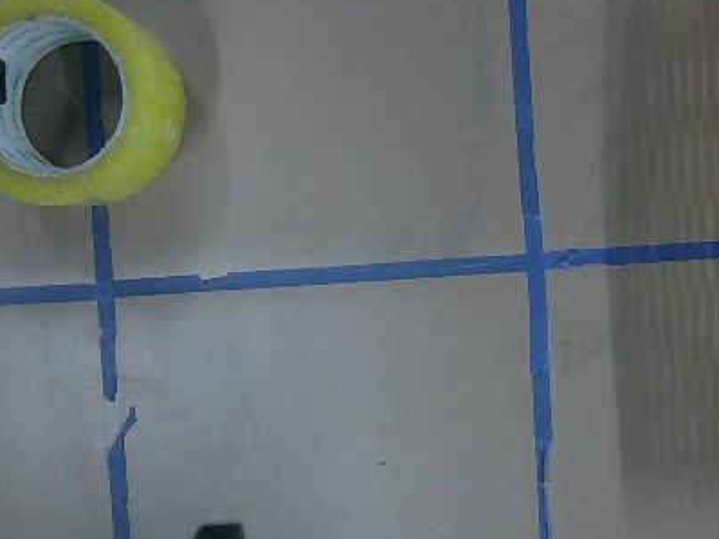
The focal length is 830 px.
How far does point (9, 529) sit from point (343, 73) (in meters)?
0.328

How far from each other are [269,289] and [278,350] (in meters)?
0.035

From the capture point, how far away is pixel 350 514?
1.602 feet

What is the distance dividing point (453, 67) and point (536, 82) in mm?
47

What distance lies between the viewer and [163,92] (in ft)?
1.465

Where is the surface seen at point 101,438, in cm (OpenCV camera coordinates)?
(-14.8, 9.7, 50.2)

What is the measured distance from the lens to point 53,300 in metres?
0.499

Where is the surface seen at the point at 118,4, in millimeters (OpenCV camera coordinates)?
(-137, -151, 482)

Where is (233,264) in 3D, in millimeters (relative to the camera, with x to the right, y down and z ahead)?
(-71, -3, 485)

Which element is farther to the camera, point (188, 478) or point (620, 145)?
point (188, 478)

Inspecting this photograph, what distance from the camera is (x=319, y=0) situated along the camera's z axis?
0.468 m

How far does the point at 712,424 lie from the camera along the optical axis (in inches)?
18.14

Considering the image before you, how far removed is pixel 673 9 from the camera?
1.464ft

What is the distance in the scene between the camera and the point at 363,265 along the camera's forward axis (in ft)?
1.564

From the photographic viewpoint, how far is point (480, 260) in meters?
0.469

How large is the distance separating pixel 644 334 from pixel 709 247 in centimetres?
6.1

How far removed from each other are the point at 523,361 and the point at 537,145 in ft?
0.404

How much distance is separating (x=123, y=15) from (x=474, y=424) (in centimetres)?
29.3

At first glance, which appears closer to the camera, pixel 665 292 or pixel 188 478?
pixel 665 292

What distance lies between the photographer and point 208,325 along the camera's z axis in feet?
1.607
